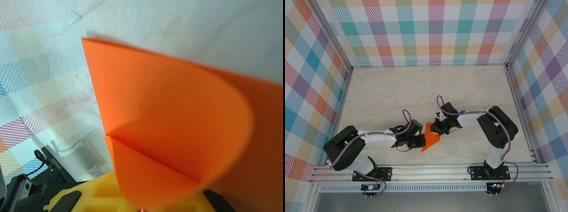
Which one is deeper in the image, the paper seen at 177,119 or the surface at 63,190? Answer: the surface at 63,190
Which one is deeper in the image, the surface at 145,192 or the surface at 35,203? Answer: the surface at 35,203
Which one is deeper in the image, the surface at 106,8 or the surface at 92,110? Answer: the surface at 92,110
